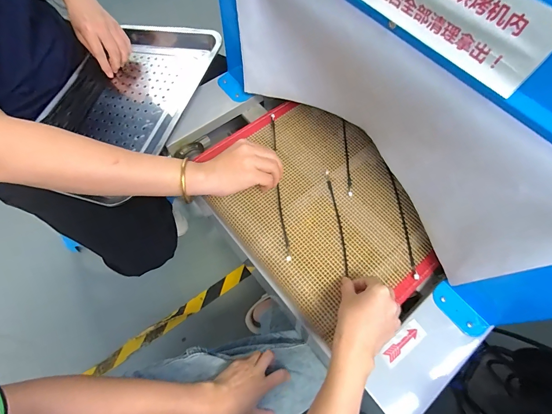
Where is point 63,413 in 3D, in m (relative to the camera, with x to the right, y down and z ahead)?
(-0.230, 0.223, 0.330)

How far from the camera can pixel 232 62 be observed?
56.5 cm

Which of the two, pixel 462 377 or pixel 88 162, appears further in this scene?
pixel 462 377

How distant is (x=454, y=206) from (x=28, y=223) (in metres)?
2.13

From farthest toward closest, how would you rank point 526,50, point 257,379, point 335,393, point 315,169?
point 315,169, point 257,379, point 335,393, point 526,50

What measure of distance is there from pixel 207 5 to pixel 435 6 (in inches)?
81.01

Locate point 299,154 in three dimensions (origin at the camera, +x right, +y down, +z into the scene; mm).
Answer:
(43, -93, 547)

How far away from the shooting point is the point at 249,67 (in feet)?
1.70

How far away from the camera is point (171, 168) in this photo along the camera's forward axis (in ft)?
1.36

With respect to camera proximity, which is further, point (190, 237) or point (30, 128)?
point (190, 237)

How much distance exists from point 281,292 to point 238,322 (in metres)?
0.55

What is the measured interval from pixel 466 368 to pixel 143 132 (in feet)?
3.68

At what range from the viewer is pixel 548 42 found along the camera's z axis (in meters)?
0.20

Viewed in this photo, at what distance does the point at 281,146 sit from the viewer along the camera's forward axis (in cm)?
55.0

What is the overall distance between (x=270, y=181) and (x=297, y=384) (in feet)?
1.12

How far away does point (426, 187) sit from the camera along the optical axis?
17.16 inches

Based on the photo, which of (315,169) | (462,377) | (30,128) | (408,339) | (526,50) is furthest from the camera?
(462,377)

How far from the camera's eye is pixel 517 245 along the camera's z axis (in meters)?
0.32

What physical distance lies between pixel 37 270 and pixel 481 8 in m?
2.20

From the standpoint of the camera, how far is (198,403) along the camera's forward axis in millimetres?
412

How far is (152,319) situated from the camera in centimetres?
108.1

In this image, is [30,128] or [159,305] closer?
[30,128]

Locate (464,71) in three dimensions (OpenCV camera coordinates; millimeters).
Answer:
(157, -113, 255)
